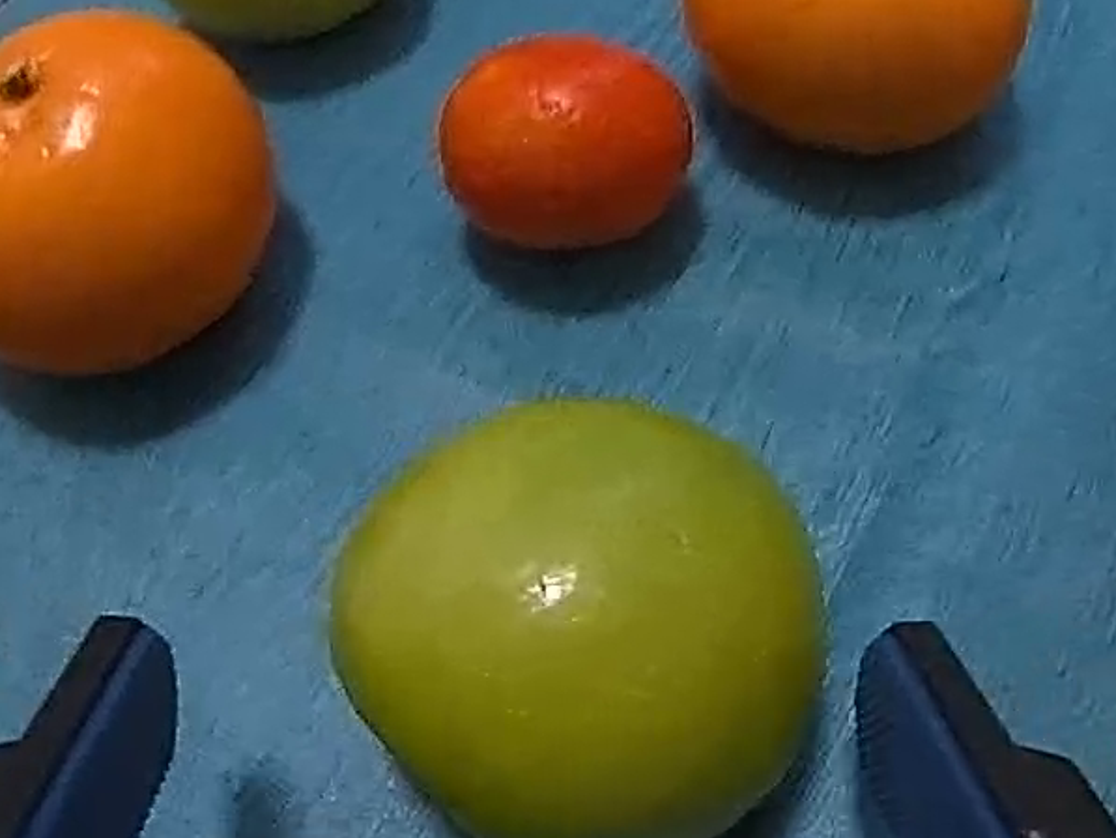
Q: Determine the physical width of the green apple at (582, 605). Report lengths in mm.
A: 47
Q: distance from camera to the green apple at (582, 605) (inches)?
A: 4.1
